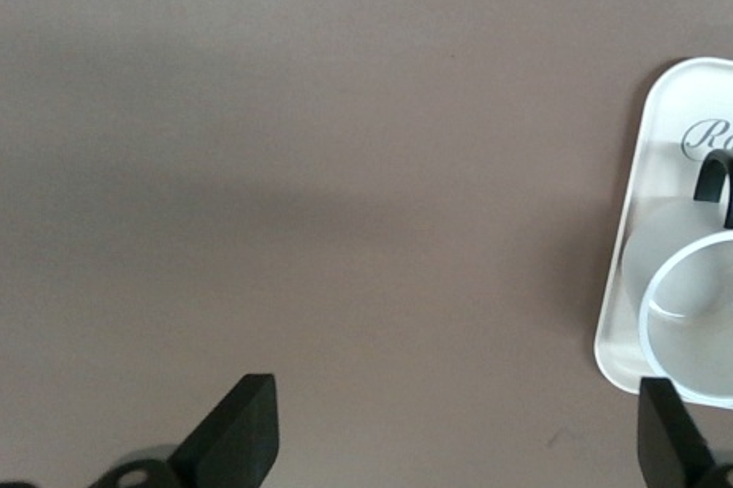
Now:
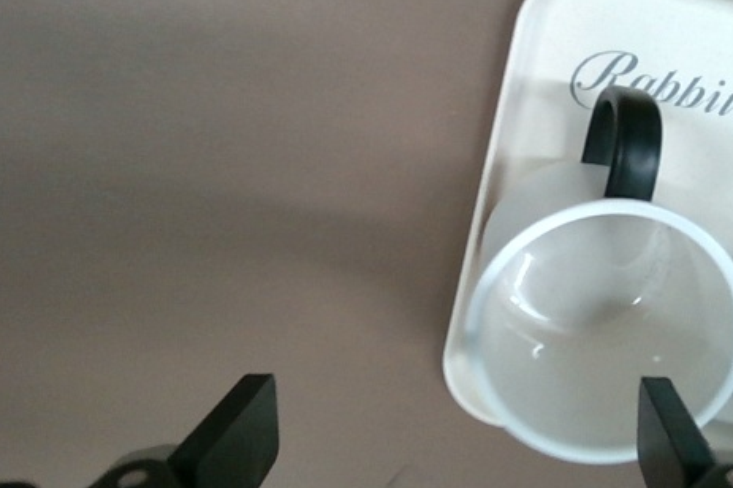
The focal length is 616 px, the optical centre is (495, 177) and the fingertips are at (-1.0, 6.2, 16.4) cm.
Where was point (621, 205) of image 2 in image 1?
out of view
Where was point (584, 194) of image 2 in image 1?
[707, 226]
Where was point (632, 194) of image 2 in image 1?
out of view
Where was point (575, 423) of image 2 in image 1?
[705, 383]
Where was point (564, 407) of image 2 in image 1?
[696, 372]
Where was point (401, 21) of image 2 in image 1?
[559, 106]
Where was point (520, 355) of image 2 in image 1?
[657, 340]
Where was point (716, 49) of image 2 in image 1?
out of view
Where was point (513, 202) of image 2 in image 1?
[650, 231]
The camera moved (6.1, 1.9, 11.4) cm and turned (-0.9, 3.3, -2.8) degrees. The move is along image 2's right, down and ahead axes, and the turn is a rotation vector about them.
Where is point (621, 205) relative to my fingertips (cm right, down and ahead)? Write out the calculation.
Match in image 1: out of view, so can't triangulate
Depth by eye ≈ 19.3 cm
Right of the camera = (x − centre x) × depth / focal length = (621 − 495) × 19.3 / 616 = 3.9 cm
Down from the camera = (y − centre y) × depth / focal length = (205 − 177) × 19.3 / 616 = 0.9 cm
From the fingertips = (right, down, depth) − fingertips = (3.9, 0.9, 19.3) − (-1.0, 6.2, 16.4) = (4.9, -5.3, 2.9) cm
Is that point where the fingertips would close? no
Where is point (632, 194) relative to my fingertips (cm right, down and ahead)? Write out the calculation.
Match in image 1: out of view, so can't triangulate
Depth by eye ≈ 20.4 cm
Right of the camera = (x − centre x) × depth / focal length = (632 − 495) × 20.4 / 616 = 4.5 cm
Down from the camera = (y − centre y) × depth / focal length = (194 − 177) × 20.4 / 616 = 0.6 cm
From the fingertips = (right, down, depth) − fingertips = (4.5, 0.6, 20.4) − (-1.0, 6.2, 16.4) = (5.5, -5.6, 4.0) cm
Is that point where the fingertips would close? no
